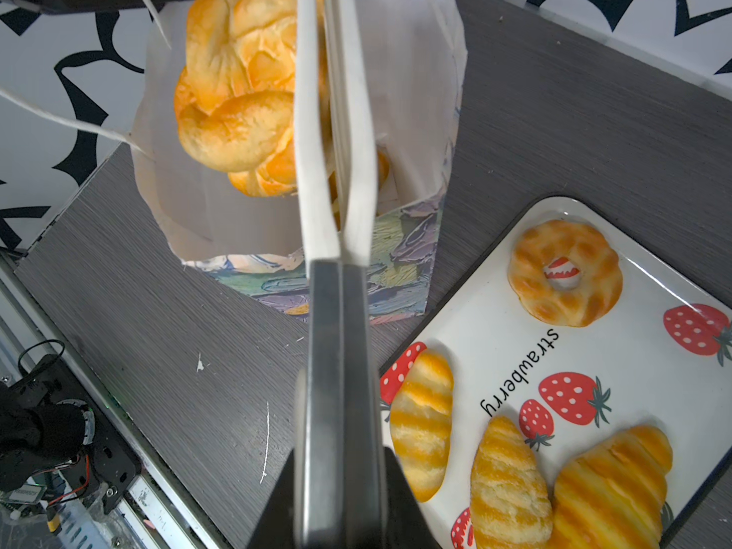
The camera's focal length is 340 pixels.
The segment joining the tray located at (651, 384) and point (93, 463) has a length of 60.5 centimeters.
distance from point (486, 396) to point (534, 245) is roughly 15.5 centimeters
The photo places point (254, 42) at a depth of 11.4 centimeters.
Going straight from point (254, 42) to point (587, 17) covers 51.1 centimeters.
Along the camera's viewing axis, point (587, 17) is 44.1 centimeters out.
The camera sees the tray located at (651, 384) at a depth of 34.5 centimeters.
